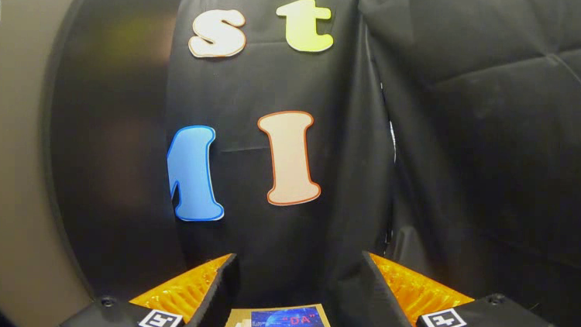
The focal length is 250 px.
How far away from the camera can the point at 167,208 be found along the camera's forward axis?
470mm

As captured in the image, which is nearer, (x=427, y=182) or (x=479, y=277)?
(x=479, y=277)

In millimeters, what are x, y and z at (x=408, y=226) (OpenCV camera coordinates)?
(368, 230, 697)

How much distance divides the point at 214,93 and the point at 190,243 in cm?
54.0

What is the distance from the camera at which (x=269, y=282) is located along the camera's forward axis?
0.788m

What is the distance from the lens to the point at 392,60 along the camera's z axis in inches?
24.79

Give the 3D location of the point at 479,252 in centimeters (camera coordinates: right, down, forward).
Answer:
(39.3, 21.9, 37.9)

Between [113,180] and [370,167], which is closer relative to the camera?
[113,180]

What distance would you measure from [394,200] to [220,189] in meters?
0.545

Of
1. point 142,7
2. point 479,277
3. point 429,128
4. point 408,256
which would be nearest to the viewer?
point 142,7

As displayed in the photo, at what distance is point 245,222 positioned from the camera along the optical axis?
2.463 ft

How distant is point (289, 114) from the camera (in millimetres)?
747

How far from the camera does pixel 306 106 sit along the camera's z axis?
75.6 cm

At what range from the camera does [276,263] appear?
784 millimetres

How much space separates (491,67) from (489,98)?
64mm

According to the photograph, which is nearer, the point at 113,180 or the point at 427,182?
the point at 113,180

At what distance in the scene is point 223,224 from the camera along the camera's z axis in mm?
737

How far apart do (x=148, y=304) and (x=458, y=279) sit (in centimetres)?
63.2

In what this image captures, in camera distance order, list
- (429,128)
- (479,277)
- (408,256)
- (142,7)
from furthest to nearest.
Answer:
(408,256) > (429,128) > (479,277) > (142,7)

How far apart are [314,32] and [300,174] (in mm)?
554

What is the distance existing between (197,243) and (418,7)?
3.264 feet

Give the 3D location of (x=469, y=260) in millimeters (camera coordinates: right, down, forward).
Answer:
(393, 252, 407)

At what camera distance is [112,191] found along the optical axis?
0.280m
